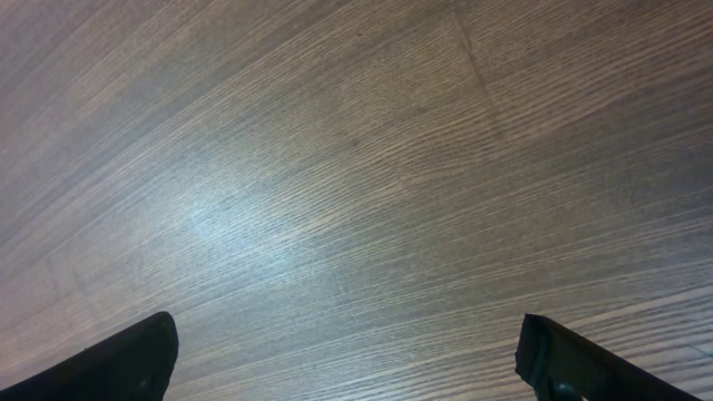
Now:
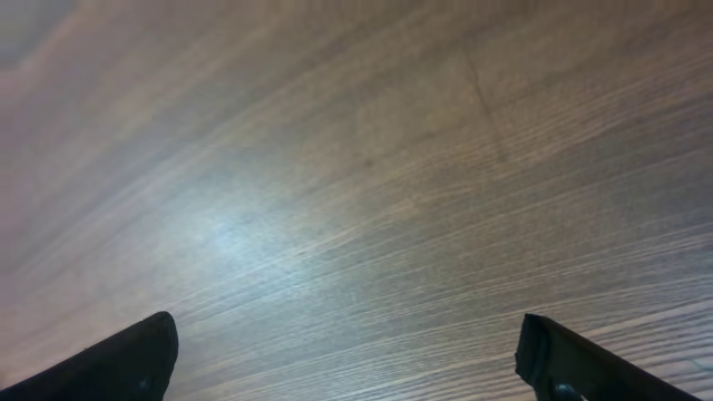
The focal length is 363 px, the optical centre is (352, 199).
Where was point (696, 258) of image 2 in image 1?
[704, 241]
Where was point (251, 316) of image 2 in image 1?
[234, 306]
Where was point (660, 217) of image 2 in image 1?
[667, 197]
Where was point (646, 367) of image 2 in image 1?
[646, 354]
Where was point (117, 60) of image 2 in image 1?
[74, 31]
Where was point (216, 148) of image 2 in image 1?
[189, 128]
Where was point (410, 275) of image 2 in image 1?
[400, 262]
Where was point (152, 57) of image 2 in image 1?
[112, 27]
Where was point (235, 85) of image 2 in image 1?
[206, 57]
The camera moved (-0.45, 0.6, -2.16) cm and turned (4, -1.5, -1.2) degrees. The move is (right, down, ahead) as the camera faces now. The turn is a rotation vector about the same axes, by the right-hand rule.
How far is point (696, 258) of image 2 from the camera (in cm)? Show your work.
Match in image 1: (704, 241)
Lens distortion: small
With the camera's turn undone = (704, 241) rotated by (-4, 1.5, 1.2) degrees = (726, 276)
Parallax in x = 726 - 696 = 30 px
Pixels from centre = 726 - 352 = 374 px
Depth = (focal length * move right - pixels from centre * move ahead) / parallax = (363 * (-0.45) - 374 * (-2.16)) / 30 = (-163.35 - (-807.84)) / 30 = 644.49 / 30 = 21.5 cm
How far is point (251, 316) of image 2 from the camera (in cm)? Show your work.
Match in image 1: (234, 306)
Lens distortion: small
With the camera's turn undone = (234, 306) rotated by (-4, 1.5, 1.2) degrees = (239, 331)
Parallax in y = 331 - 316 = 15 px
Pixels from centre = 331 - 199 = 132 px
Depth = (focal length * move down - pixels from centre * move ahead) / parallax = (363 * 0.6 - 132 * (-2.16)) / 15 = (217.8 - (-285.12)) / 15 = 502.92 / 15 = 33.5 cm
